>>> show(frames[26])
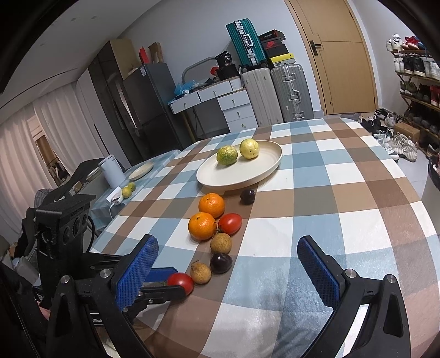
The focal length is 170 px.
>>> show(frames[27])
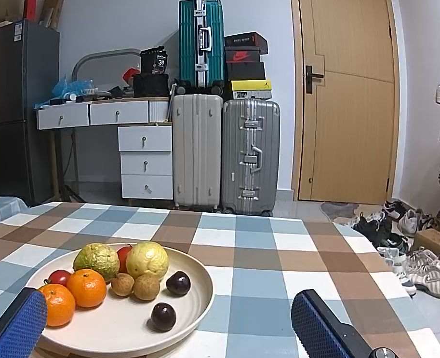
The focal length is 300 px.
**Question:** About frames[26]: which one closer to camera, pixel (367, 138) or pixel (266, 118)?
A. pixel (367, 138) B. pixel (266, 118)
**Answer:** A.

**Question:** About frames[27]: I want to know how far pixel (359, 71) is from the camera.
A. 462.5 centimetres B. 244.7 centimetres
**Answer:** B.

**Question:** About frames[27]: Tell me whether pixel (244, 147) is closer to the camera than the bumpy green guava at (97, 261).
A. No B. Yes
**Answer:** A.

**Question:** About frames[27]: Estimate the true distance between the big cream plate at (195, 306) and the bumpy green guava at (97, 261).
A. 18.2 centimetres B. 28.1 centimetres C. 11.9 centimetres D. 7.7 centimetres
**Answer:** C.

